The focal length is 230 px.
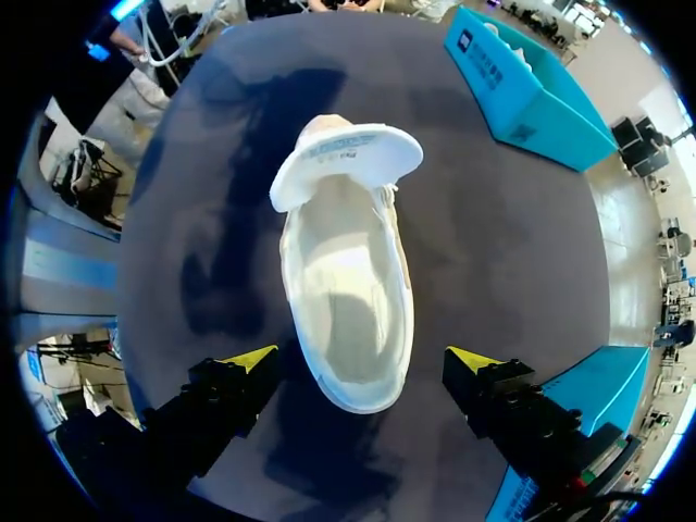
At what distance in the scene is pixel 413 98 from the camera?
0.961 ft

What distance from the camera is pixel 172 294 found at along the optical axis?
0.22m

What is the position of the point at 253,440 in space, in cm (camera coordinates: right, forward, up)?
(-13.8, 20.2, -21.9)

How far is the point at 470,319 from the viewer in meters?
0.25

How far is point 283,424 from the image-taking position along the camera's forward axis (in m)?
0.21

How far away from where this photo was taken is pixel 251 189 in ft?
0.81

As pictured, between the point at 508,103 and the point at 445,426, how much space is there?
0.47 meters

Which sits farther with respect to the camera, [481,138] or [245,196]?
[481,138]

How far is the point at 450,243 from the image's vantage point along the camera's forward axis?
260 millimetres

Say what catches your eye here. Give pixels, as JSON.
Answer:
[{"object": "tongue", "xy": [346, 163]}, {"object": "shoe", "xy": [346, 294]}]

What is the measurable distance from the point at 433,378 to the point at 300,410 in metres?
0.16

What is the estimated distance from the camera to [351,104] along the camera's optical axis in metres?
0.28

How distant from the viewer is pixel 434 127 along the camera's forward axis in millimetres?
286

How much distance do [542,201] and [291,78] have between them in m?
0.48

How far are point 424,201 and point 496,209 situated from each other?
4.41 inches

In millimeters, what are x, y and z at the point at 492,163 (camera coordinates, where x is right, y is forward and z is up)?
(199, 287, 160)

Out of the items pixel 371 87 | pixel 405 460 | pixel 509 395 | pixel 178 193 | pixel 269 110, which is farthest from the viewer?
pixel 371 87

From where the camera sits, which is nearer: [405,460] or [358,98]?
[405,460]
